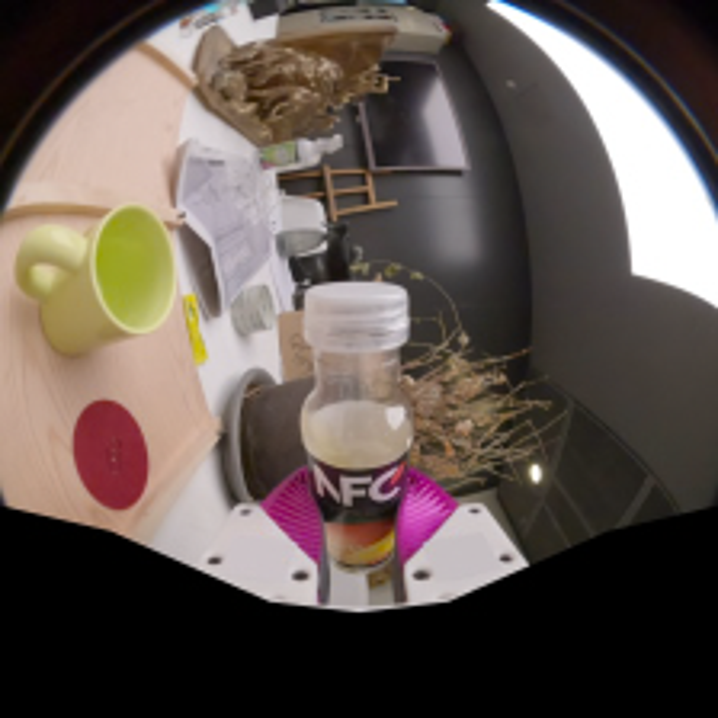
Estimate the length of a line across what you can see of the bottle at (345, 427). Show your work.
True size ≈ 4.1 cm
Edges: (302, 427), (411, 427)
Apparent size = 411 - 302 = 109 px
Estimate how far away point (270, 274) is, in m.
0.686
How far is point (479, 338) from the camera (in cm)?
255.9
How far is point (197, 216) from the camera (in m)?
0.302
